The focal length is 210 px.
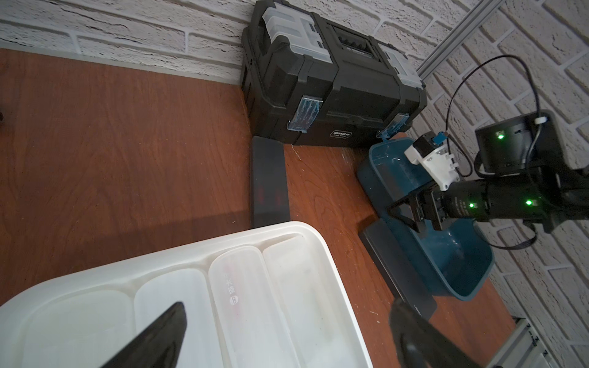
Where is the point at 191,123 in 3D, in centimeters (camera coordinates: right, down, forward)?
(-19.4, -12.3, 40.9)

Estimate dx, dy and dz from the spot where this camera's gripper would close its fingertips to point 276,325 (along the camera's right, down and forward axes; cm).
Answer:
(-1.8, 11.4, 17.3)

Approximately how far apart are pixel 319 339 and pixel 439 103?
76.4cm

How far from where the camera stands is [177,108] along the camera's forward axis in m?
0.41

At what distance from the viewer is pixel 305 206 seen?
0.43 m

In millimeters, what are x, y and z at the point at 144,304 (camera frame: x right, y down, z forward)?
(-158, 117, 224)

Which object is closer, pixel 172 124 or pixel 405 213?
pixel 172 124

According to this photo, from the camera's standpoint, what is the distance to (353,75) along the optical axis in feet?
1.23

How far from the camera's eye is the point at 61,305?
0.634ft

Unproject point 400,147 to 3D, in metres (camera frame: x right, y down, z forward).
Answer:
(0.319, -0.116, 0.595)

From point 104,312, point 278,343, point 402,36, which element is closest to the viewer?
point 104,312

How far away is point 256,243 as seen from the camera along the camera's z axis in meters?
0.29

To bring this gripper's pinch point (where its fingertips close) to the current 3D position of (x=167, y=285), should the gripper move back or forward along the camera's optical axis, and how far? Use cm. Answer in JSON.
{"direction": "forward", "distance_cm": 14.4}

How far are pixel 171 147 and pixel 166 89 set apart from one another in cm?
13.6

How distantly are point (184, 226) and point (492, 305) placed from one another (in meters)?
0.75

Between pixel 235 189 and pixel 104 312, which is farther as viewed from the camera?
pixel 235 189

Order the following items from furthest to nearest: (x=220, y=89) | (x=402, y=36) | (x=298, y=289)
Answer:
(x=402, y=36), (x=220, y=89), (x=298, y=289)

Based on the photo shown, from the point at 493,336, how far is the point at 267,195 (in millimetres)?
618

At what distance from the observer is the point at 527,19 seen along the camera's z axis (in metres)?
0.51

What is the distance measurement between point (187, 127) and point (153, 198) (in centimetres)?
15.0

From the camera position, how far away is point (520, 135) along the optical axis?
26.3cm

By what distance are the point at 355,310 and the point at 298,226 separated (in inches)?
7.57

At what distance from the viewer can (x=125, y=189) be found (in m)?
0.31

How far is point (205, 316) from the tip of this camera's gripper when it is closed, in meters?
0.20

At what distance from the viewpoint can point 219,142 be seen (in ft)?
1.36

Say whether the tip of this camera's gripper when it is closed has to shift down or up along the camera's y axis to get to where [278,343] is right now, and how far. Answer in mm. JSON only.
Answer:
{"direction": "down", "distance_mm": 130}

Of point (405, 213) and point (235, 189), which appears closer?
point (235, 189)
